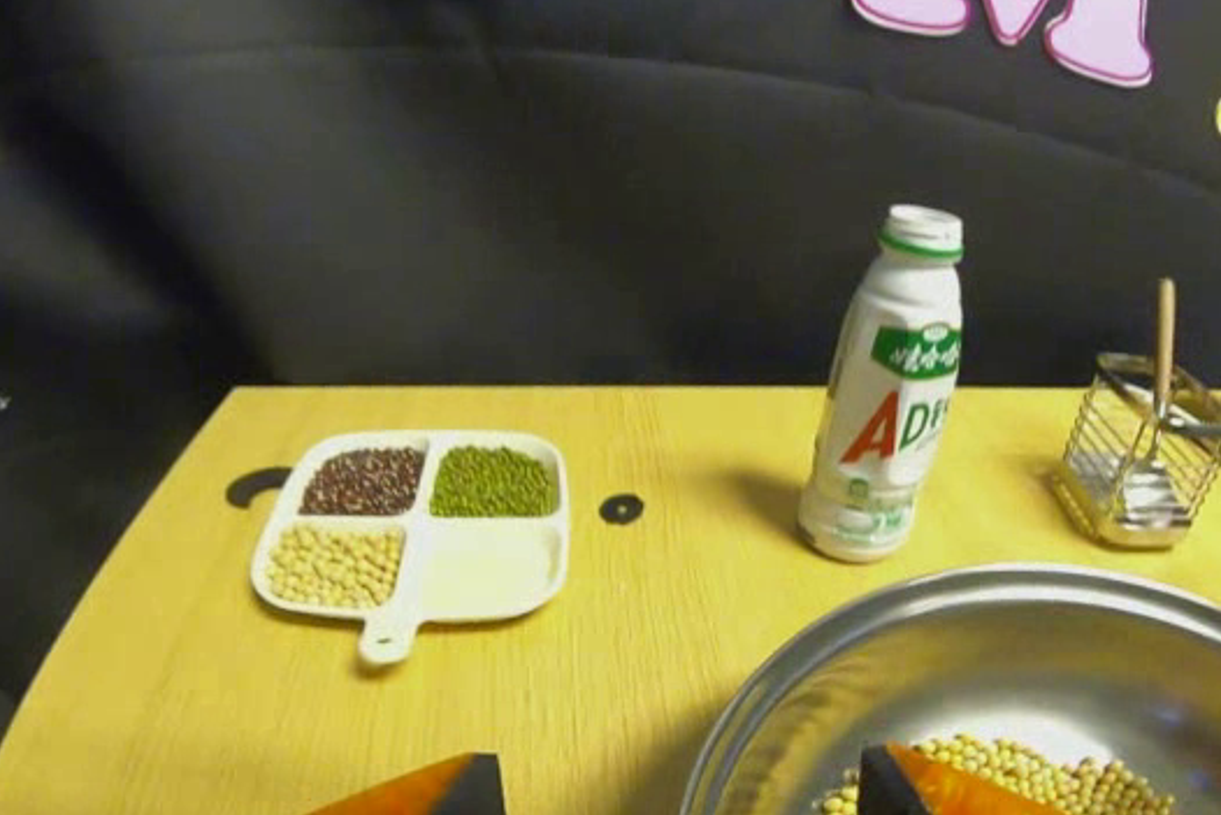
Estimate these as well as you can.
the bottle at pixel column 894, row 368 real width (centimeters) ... 6
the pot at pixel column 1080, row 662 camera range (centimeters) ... 27
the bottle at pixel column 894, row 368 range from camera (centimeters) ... 33
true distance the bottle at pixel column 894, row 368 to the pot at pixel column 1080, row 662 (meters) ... 0.17
